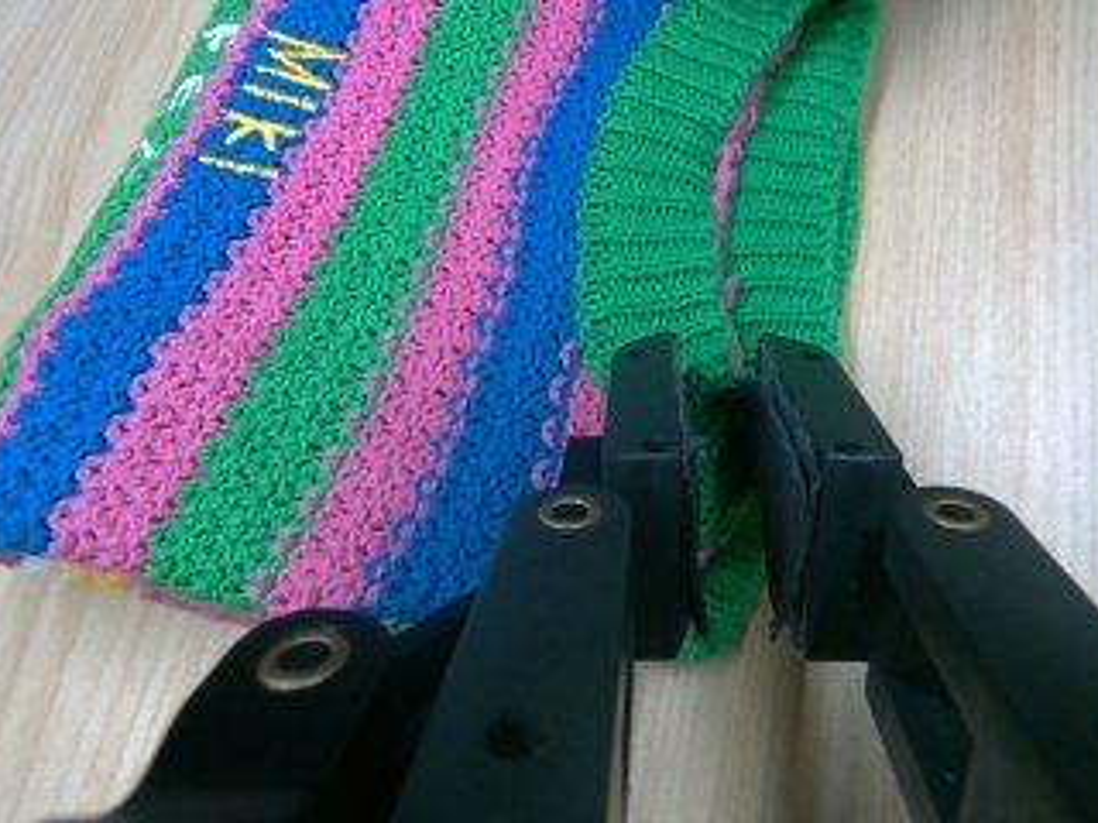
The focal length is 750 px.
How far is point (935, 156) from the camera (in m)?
0.137
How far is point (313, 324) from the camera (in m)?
0.106
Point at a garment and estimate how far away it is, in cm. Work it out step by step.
Location: (458, 190)
Edges: (66, 272), (836, 331)
Span in pixels = sqrt((836 - 66)**2 + (331 - 272)**2) = 772 px
Real span ~ 11.5 cm
Depth = focal length * real span / span in pixels = 750 * 11.5 / 772 = 11.2 cm
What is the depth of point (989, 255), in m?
0.127
